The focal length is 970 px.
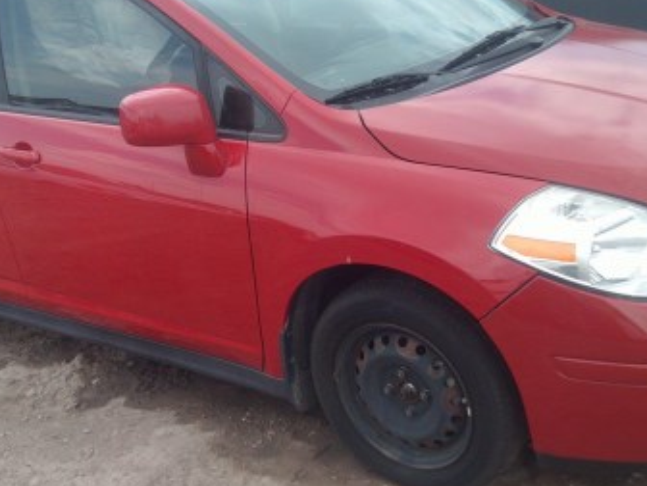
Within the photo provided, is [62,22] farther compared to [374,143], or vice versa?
[62,22]

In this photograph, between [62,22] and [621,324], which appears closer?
[621,324]

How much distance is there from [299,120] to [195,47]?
46cm

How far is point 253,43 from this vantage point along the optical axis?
121 inches

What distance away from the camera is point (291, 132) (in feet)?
9.52

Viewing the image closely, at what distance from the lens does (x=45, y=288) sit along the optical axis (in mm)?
3809

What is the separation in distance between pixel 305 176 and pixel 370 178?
0.22 metres

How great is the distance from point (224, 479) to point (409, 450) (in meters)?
0.66

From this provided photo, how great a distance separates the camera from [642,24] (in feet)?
18.7

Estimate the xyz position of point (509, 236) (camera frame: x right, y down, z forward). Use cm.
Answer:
(48, -2, 250)

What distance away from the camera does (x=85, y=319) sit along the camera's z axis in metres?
3.73

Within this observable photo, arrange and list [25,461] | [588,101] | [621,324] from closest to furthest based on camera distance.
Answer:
[621,324], [588,101], [25,461]

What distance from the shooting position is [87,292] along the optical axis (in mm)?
3635

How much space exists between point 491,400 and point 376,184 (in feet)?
2.21

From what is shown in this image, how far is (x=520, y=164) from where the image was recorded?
8.50 feet

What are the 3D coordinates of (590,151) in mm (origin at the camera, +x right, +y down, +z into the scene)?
(715, -244, 2602)

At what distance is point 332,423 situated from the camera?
3115mm

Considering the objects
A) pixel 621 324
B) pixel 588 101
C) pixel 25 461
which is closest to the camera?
pixel 621 324

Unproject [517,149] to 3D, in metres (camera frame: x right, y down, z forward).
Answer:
(0.52, -0.25, 2.62)

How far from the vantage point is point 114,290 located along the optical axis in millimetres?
3516

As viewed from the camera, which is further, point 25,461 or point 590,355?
point 25,461

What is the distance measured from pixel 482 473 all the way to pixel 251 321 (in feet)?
2.86

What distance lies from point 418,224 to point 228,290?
79 centimetres
